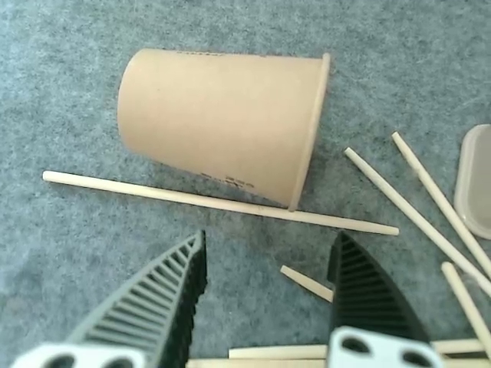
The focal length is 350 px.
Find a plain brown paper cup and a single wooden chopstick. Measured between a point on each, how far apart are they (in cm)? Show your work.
Plain brown paper cup: at (223, 126), depth ≈ 13.1 cm
Single wooden chopstick: at (215, 201), depth ≈ 17.9 cm
Gap across the image ≈ 3.1 cm
Depth gap = 17.9 - 13.1 = 4.8 cm
Total distance = √(gap across the image² + depth gap²) = √(3.1² + 4.8²) = 5.7 cm
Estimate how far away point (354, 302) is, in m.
0.091
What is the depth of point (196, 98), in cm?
13.4
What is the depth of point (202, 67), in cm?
13.9
